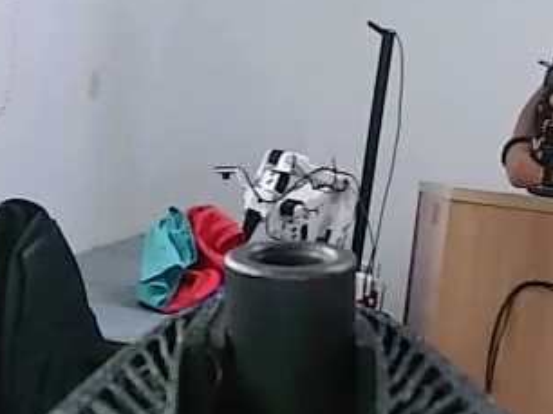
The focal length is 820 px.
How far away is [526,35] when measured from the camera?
175.9 cm

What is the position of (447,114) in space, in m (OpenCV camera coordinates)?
(0.377, -0.203, 1.788)

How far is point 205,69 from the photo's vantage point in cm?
177.4

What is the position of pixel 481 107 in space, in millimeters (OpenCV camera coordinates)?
(451, -219, 1781)

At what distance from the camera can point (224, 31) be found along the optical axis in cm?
176.5

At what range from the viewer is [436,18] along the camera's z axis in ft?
5.797

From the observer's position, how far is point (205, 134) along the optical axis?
178.3cm

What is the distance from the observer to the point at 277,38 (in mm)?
1762

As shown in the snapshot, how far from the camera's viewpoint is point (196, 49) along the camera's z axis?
1.770 m

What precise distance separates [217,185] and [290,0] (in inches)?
16.84

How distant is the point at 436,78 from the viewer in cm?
177.9

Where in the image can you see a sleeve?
(290, 391)

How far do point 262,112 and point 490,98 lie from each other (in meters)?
0.501
